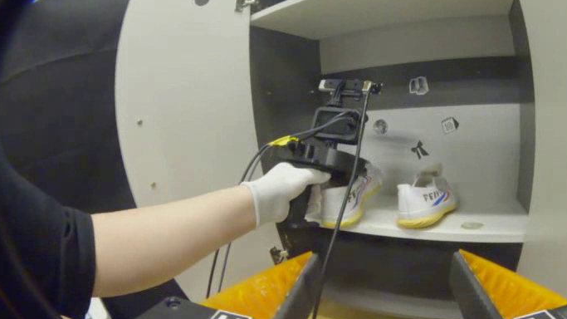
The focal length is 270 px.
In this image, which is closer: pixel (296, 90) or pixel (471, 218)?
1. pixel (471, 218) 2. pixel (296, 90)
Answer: 1
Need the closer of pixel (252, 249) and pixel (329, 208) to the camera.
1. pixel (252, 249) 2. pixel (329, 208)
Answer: 2
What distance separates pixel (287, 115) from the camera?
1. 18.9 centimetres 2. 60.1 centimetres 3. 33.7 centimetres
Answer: 2
